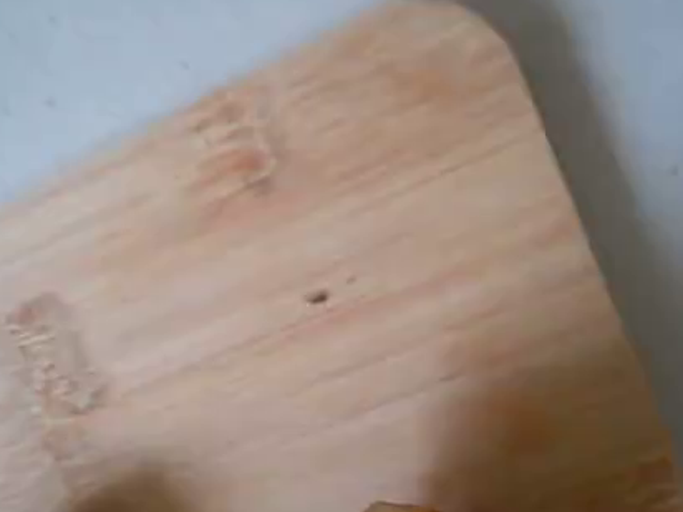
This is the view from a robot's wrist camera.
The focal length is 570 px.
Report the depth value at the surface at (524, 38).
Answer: 10.1cm.
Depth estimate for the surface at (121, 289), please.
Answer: 10.1cm.
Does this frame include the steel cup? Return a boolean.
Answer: False
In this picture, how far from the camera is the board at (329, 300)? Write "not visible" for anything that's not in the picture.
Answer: 9.9cm.
